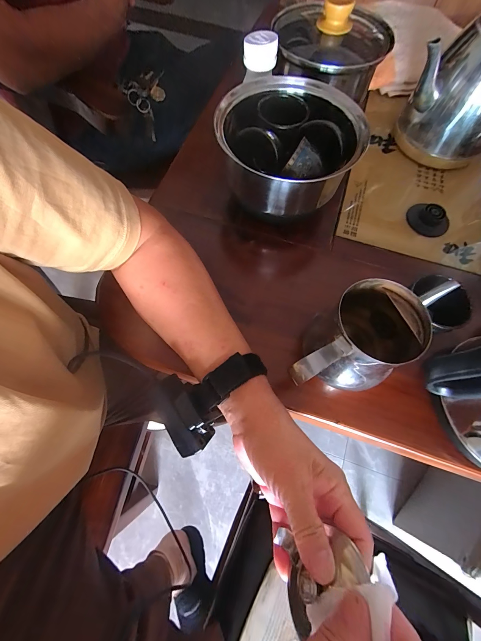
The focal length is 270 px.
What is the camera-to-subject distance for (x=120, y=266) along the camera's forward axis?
0.271 meters

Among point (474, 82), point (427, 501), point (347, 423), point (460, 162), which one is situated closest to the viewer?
point (347, 423)

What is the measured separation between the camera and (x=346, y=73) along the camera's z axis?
0.346 metres

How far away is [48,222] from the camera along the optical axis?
0.189 m

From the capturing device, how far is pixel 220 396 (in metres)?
0.229

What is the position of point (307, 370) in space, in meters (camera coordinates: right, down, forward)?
(0.054, 0.040, 0.216)

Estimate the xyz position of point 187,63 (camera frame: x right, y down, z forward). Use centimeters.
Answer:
(-14.0, -68.0, 71.2)

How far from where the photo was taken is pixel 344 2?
34.1cm

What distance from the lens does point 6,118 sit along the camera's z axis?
15.9 cm

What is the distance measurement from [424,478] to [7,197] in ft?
3.664

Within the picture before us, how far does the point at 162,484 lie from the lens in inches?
33.12

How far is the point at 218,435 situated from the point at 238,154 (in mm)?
852

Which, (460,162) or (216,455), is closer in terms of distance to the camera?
(460,162)

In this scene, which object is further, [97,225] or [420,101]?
[420,101]

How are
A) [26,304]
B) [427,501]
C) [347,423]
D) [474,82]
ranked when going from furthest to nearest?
1. [427,501]
2. [474,82]
3. [347,423]
4. [26,304]

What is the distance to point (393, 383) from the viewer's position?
28.8 centimetres

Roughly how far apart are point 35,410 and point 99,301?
0.508 ft

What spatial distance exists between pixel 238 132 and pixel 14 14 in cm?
47.0

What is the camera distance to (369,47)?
15.27 inches

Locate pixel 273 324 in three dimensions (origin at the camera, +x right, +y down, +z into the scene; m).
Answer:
(0.038, 0.005, 0.308)

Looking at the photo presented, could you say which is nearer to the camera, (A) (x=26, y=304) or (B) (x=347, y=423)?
(A) (x=26, y=304)

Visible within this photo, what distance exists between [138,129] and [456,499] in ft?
4.137

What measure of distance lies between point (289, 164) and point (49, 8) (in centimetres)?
59.3
